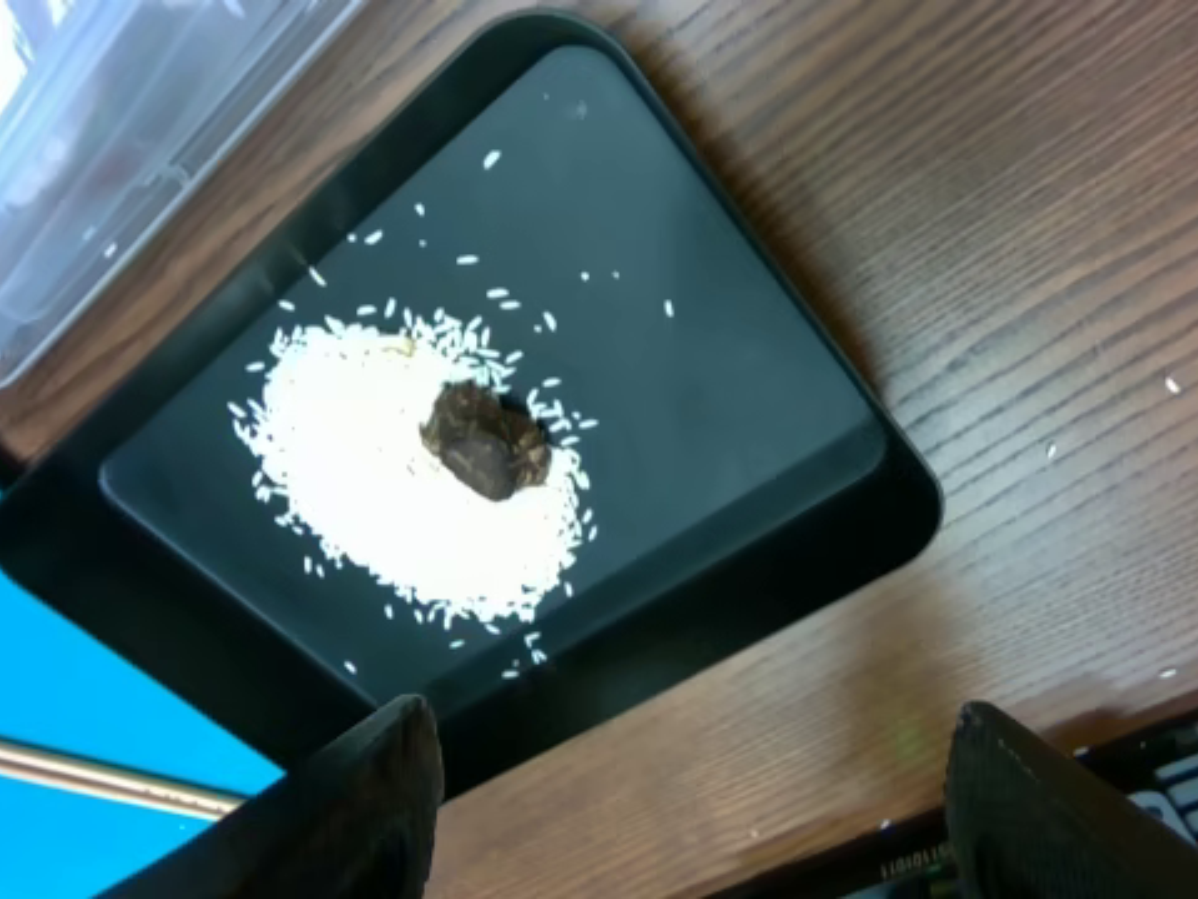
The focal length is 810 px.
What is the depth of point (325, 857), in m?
0.068
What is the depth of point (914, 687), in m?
0.333
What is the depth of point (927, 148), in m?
0.228
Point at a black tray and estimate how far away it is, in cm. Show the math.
Pixel: (764, 495)
Opposite edges: (257, 252), (673, 680)
Apparent span = √((673 − 257)² + (680 − 252)²) = 597 px
True span ≈ 19.8 cm
Depth = focal length × true span ÷ apparent span = 810 × 19.8 ÷ 597 = 26.9 cm
